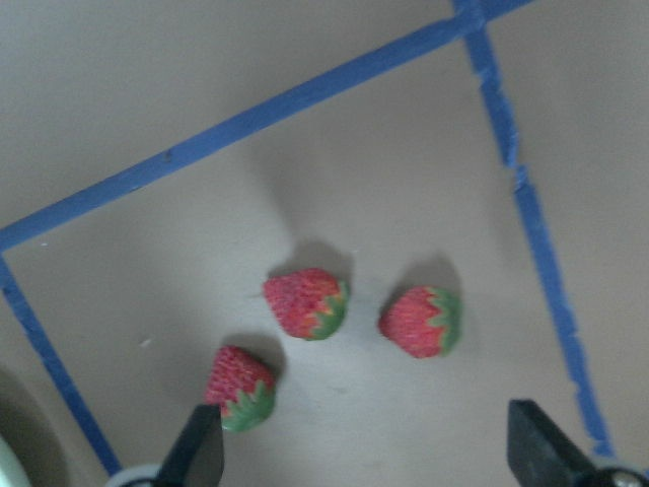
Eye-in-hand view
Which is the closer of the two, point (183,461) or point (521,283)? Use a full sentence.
Of point (183,461) and point (521,283), the camera is closer to point (183,461).
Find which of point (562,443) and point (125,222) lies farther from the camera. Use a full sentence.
Between point (125,222) and point (562,443), the one that lies farther from the camera is point (125,222).
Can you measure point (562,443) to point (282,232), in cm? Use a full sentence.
The actual distance between point (562,443) and point (282,232) is close to 13.6 centimetres.
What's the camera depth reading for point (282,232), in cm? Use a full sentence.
The distance between the lens and point (282,232) is 21.3 centimetres.
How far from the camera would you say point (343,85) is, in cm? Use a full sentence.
The range from the camera to point (343,85) is 19.7 centimetres.
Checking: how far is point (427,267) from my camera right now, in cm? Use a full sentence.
The camera is separated from point (427,267) by 21.3 centimetres.
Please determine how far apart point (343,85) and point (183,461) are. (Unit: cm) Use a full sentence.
The straight-line distance between point (343,85) and point (183,461) is 15.1 centimetres.
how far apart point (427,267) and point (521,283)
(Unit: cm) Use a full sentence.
From point (427,267) to point (521,283) it is 4.3 centimetres.
